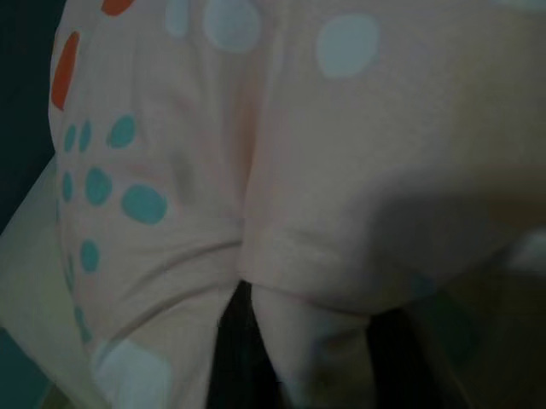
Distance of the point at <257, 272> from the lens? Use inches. roughly 2.8 in
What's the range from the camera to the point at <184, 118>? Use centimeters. roughly 10.3 cm
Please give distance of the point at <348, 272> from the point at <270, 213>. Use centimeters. roughly 1.9 cm
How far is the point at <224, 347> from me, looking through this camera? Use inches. roughly 2.6 in
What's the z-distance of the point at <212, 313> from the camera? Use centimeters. roughly 9.3 cm
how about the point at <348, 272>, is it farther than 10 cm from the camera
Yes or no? no
